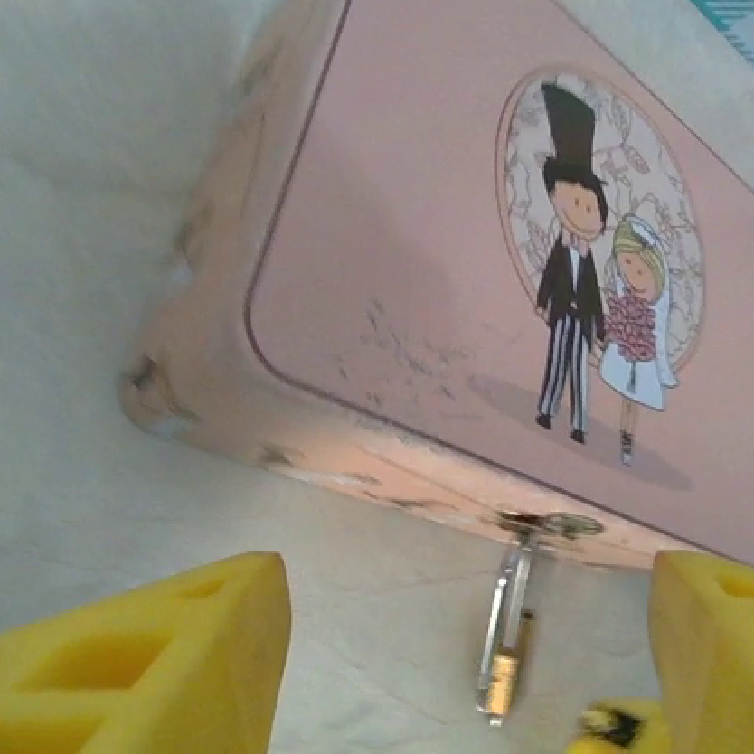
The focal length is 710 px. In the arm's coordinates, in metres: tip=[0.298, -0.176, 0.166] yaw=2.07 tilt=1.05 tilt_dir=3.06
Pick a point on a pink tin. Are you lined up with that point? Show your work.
Pink tin: at (476, 292)
Going straight down, the gripper lands at: (96, 590)
Offset right in the picture ≈ 0.059 m
Offset up in the picture ≈ 0.077 m
Picture right, in the arm's axes = (cos(yaw), sin(yaw)) = (cos(2.07), sin(2.07)) = (-0.479, 0.878)
Picture up, in the arm's axes = (-sin(yaw), cos(yaw)) = (-0.878, -0.479)
Move = offset right * picture right + offset up * picture up = 0.059 * (-0.479, 0.878) + 0.077 * (-0.878, -0.479) = (-0.096, 0.015) m
Goal = tip + move = (0.298, -0.176) + (-0.096, 0.015) = (0.202, -0.161) m
Distance to move = sqrt((-0.096)^2 + 0.015^2) = 0.097 m
Lined up (within 0.02 m)? 0.097 >= 0.02, so no
